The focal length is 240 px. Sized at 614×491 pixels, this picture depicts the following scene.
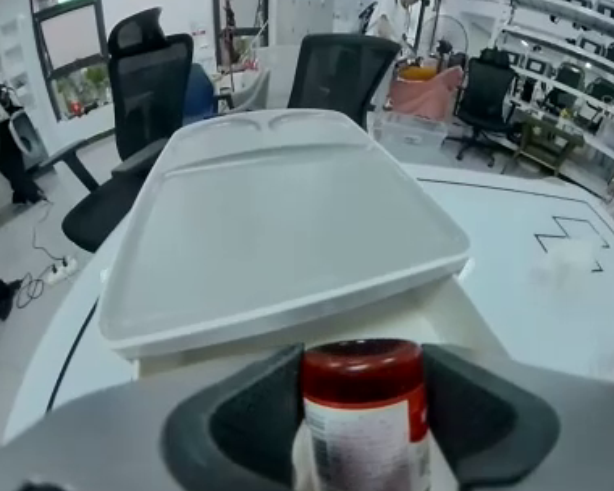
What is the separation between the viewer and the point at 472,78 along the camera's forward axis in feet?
6.00

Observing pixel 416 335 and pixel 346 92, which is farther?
pixel 346 92

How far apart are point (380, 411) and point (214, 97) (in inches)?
73.16

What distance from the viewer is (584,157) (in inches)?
72.43

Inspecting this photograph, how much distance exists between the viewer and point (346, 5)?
3.13 metres

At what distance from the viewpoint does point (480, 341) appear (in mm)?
104

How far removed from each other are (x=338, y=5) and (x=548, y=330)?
5109 mm

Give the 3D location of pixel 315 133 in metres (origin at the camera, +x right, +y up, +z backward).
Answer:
(0.006, 0.114, -0.234)

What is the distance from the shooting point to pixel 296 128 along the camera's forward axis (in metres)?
0.24

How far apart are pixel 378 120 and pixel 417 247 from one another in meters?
2.43

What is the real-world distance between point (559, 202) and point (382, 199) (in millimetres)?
396

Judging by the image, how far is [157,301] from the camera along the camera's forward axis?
117mm

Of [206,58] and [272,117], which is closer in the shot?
[272,117]

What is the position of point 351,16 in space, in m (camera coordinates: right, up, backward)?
(0.598, 4.185, -3.351)

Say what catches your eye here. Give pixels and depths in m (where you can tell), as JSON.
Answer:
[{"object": "small dark-red bottle", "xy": [364, 451]}, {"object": "white box", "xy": [448, 315], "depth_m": 0.131}]

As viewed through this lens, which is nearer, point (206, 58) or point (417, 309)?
point (417, 309)

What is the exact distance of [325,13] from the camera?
308.4 cm

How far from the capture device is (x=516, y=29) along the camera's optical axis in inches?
55.82
